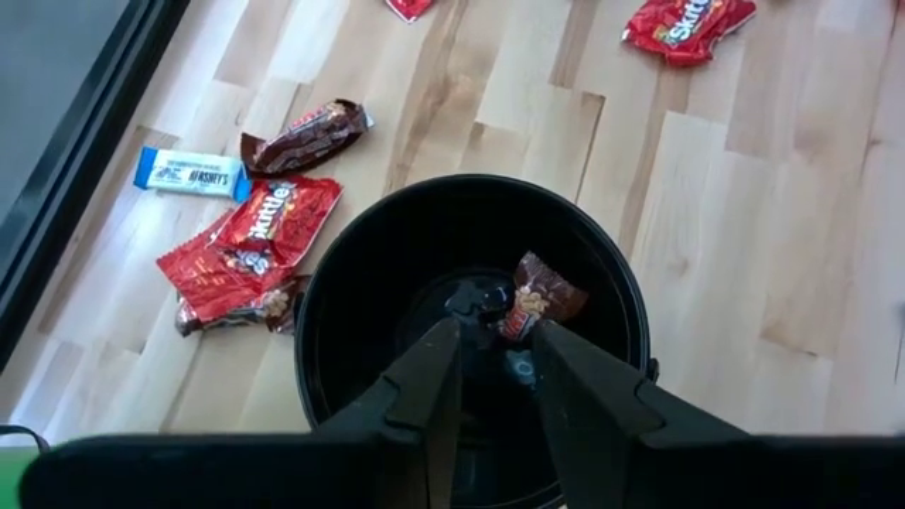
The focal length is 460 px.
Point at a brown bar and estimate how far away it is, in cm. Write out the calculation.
Location: (304, 136)
Edge pixels: (244, 162), (367, 117)
Size in pixels = √((367 − 244)² + (162 − 117)²) = 131 px
Physical size ≈ 9.4 cm
Distance = focal length × physical size / size in pixels = 460 × 9.4 / 131 = 33.0 cm
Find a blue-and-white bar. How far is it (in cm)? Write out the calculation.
Location: (191, 174)
Edge pixels: (190, 194), (196, 153)
Size in pixels = √((196 − 190)² + (194 − 153)²) = 41 px
Physical size ≈ 3.2 cm
Distance = focal length × physical size / size in pixels = 460 × 3.2 / 41 = 35.9 cm
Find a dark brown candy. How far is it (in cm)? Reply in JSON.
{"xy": [538, 299], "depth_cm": 23.8}
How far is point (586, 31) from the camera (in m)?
0.35
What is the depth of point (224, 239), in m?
0.32
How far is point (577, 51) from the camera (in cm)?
34.5
